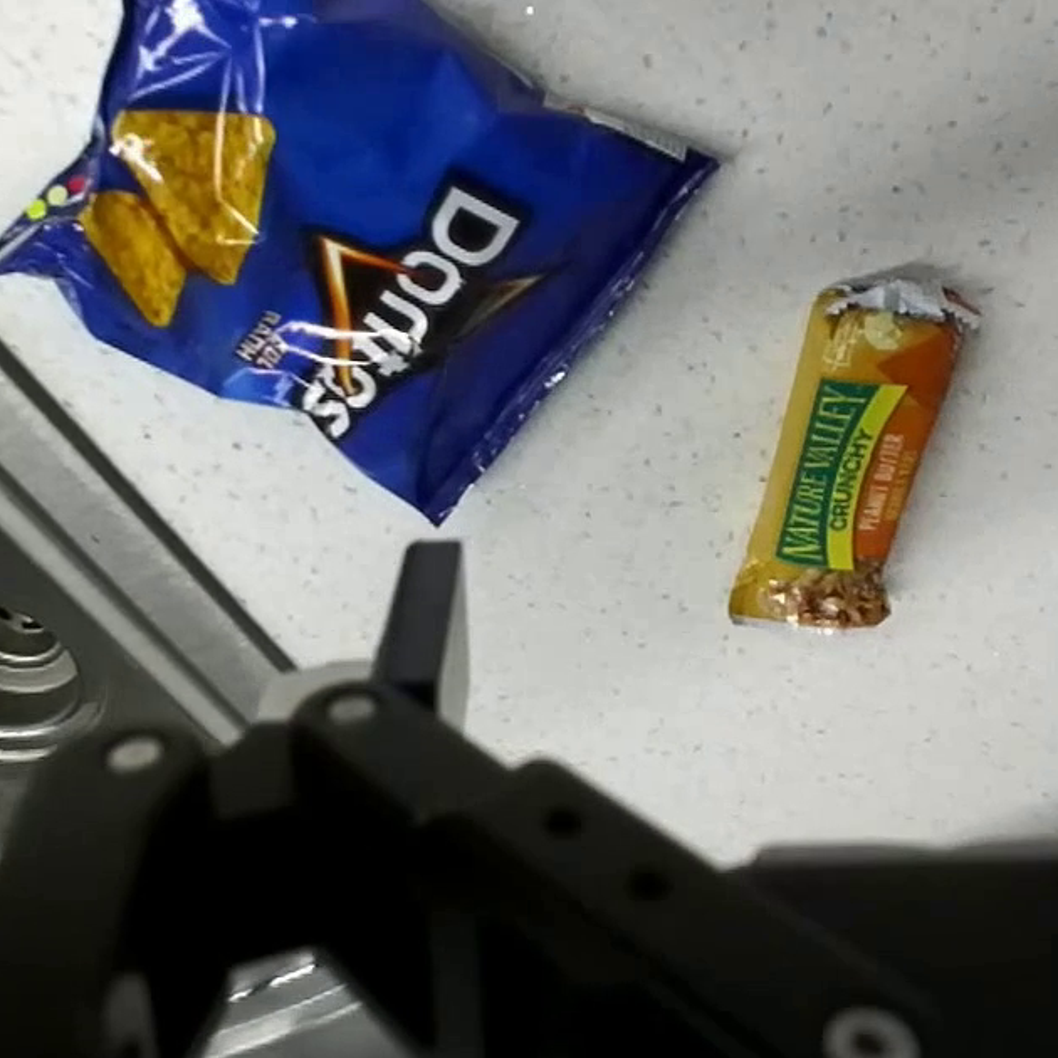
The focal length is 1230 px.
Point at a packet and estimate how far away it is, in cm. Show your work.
Pixel: (341, 227)
Endpoints: (107, 70), (570, 360)
Size in the image = √((570 - 107)² + (360 - 70)²) = 546 px
True size ≈ 13.9 cm
Depth = focal length · true size / size in the image = 1230 · 13.9 / 546 = 31.3 cm
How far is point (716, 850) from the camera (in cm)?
49.6
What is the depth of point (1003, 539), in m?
0.41
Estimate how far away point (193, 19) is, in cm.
27.9
